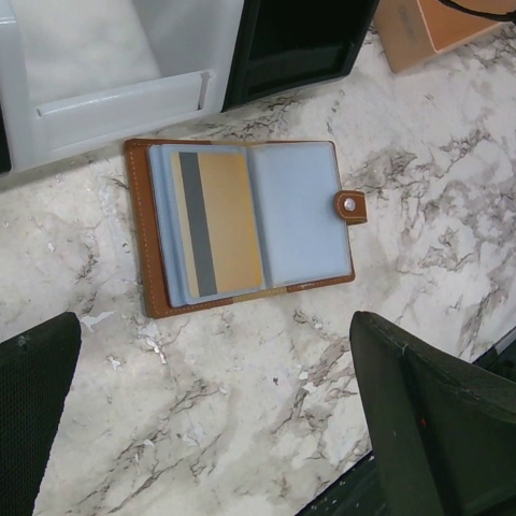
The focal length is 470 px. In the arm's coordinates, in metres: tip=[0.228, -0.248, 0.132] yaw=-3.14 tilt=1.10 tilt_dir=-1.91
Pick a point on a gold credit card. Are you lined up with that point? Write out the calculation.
Gold credit card: pixel (221, 257)
Where the gripper would land if lowered straight down: (95, 322)
Offset right in the image: about 0.071 m
Offset up in the image: about 0.039 m
Image right, in the arm's axes = (cos(yaw), sin(yaw)) = (cos(-3.14), sin(-3.14)) = (-1.000, -0.002)
Image up, in the arm's axes = (-sin(yaw), cos(yaw)) = (0.002, -1.000)
Move = offset right * image right + offset up * image up = 0.071 * (-1.000, -0.002) + 0.039 * (0.002, -1.000) = (-0.071, -0.039) m
Target = tip + move = (0.228, -0.248) + (-0.071, -0.039) = (0.157, -0.287) m
Distance to move = sqrt((-0.071)^2 + (-0.039)^2) = 0.081 m
Lined up (within 0.02 m)? 0.081 >= 0.02, so no
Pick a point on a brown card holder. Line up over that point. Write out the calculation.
Brown card holder: pixel (352, 209)
Where the gripper would land if lowered straight down: (95, 322)
Offset right in the image: about 0.168 m
Offset up in the image: about 0.079 m
Image right, in the arm's axes = (cos(yaw), sin(yaw)) = (cos(-3.14), sin(-3.14)) = (-1.000, -0.002)
Image up, in the arm's axes = (-sin(yaw), cos(yaw)) = (0.002, -1.000)
Move = offset right * image right + offset up * image up = 0.168 * (-1.000, -0.002) + 0.079 * (0.002, -1.000) = (-0.168, -0.079) m
Target = tip + move = (0.228, -0.248) + (-0.168, -0.079) = (0.060, -0.327) m
Distance to move = sqrt((-0.168)^2 + (-0.079)^2) = 0.186 m
Already lined up (within 0.02 m)? 0.186 >= 0.02, so no
